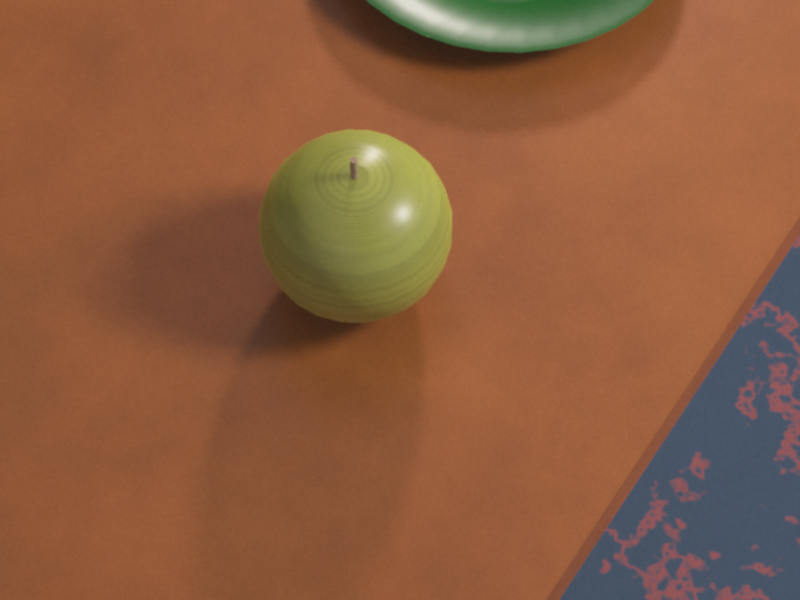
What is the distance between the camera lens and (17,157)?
76.4cm

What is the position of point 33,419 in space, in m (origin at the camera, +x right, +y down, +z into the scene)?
(-0.131, 0.043, 0.707)

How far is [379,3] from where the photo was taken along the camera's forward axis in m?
0.784

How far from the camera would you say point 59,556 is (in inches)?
26.78

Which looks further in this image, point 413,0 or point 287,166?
point 413,0

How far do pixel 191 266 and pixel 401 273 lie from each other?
9.6 cm

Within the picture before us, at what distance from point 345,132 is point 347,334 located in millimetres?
76

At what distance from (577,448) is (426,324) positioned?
0.241 feet

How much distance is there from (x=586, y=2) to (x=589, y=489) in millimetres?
209

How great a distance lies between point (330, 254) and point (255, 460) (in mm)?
80

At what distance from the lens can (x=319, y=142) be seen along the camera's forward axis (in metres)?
0.698

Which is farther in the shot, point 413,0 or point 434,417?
point 413,0

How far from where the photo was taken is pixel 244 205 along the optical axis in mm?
753

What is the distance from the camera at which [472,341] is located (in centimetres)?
72.4

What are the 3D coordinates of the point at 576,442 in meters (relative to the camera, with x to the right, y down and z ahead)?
(0.063, 0.051, 0.703)

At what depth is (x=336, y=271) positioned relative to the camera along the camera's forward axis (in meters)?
0.681

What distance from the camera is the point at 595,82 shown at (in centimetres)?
78.3

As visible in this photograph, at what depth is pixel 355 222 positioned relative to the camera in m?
0.677

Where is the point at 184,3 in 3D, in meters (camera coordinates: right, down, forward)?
(-0.088, -0.120, 0.803)

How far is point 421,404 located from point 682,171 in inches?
5.63
